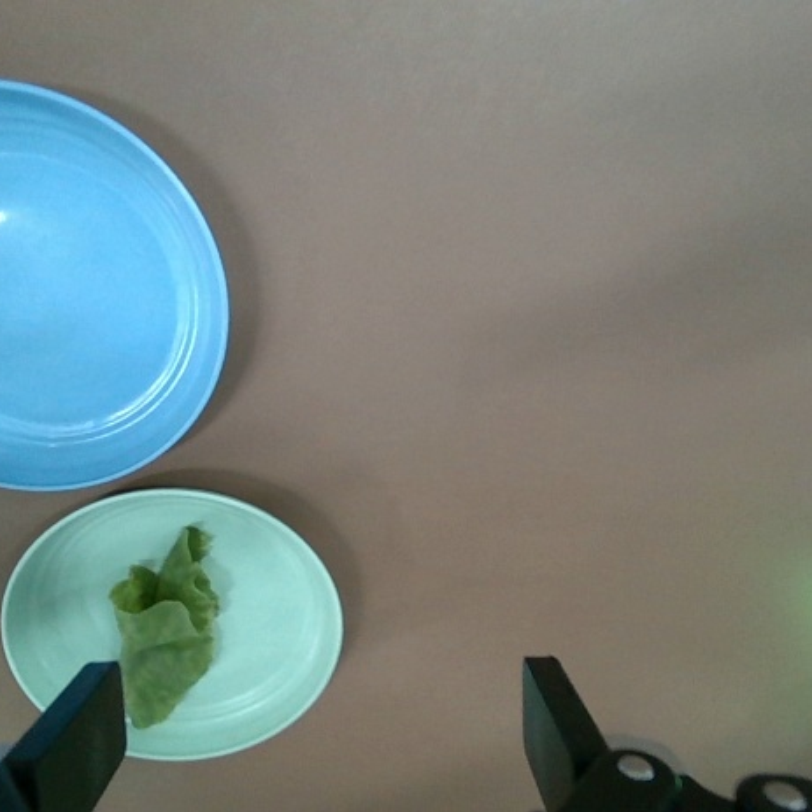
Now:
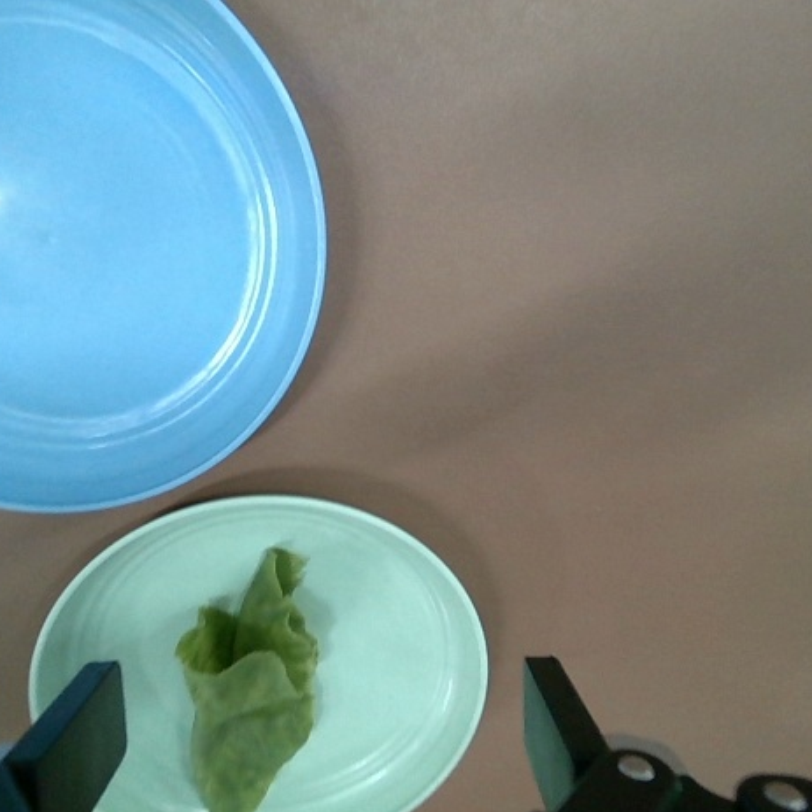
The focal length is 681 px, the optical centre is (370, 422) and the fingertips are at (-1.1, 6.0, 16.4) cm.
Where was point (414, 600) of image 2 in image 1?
[294, 575]
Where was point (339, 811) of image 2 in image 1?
[229, 726]
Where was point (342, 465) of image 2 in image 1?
[244, 471]
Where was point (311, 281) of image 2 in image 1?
[217, 342]
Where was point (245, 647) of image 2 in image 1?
[162, 597]
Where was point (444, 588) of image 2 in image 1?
[315, 569]
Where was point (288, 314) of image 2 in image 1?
[203, 362]
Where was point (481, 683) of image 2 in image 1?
[337, 641]
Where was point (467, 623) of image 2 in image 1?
[329, 597]
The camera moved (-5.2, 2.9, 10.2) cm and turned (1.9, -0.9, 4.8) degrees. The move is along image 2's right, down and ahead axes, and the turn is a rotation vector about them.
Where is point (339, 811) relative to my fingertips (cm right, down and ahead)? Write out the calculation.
In image 1: (229, 726)
Lens distortion: small
Without the rotation = (229, 726) rotated by (-1.9, 0.9, -4.8) degrees = (265, 763)
Disparity in x = 265 − 339 = -74 px
Pixels from centre = 265 − 370 = -105 px
Depth = (focal length × move right − pixels from centre × move ahead) ÷ disparity = (681 × (-5.2) − (-105) × 10.2) ÷ (-74) = (-3541.2 − (-1071)) ÷ (-74) = -2470.2 ÷ (-74) = 33.4 cm
Right of the camera ≈ -1.6 cm
Down from the camera ≈ 19.3 cm
From the fingertips = (right, down, depth) − fingertips = (-1.6, 19.3, 33.4) − (-1.1, 6.0, 16.4) = (-0.5, 13.3, 17.0) cm
Would closing now pinch that exact spot? no
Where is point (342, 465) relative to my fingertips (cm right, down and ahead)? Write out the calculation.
In image 1: (244, 471)
Lens distortion: small
Without the rotation = (244, 471) rotated by (-1.9, 0.9, -4.8) degrees = (260, 504)
Disparity in x = 260 − 342 = -82 px
Pixels from centre = 260 − 370 = -110 px
Depth = (focal length × move right − pixels from centre × move ahead) ÷ disparity = (681 × (-5.2) − (-110) × 10.2) ÷ (-82) = (-3541.2 − (-1122)) ÷ (-82) = -2419.2 ÷ (-82) = 29.5 cm
Right of the camera = (x − centre x) × depth ÷ focal length = (342 − 370) × 29.5 ÷ 681 = -1.2 cm
Down from the camera = (y − centre y) × depth ÷ focal length = (465 − 422) × 29.5 ÷ 681 = 1.9 cm
From the fingertips = (right, down, depth) − fingertips = (-1.2, 1.9, 29.5) − (-1.1, 6.0, 16.4) = (-0.1, -4.1, 13.1) cm
Would closing now pinch that exact spot? no
